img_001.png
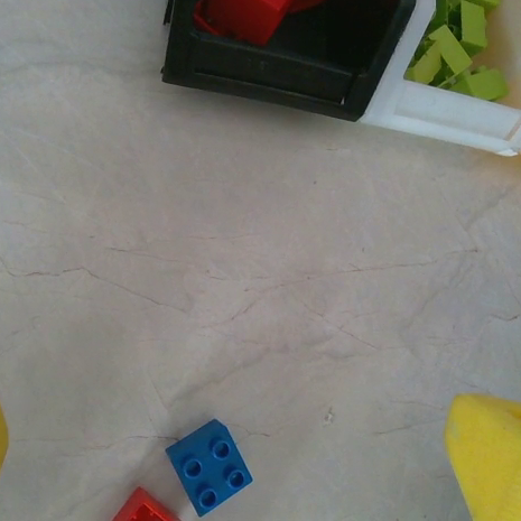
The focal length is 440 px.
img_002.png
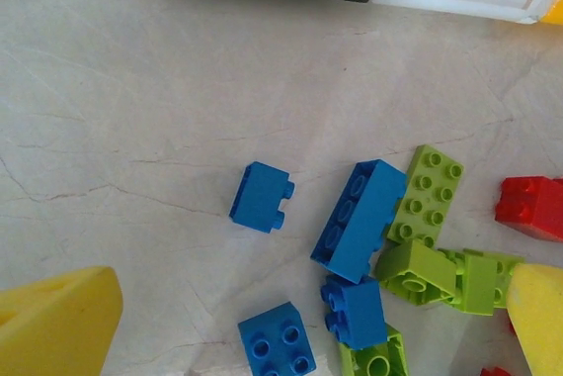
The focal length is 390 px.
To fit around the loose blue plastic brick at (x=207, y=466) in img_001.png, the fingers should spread 31mm.
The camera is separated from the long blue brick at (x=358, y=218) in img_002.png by 203mm.
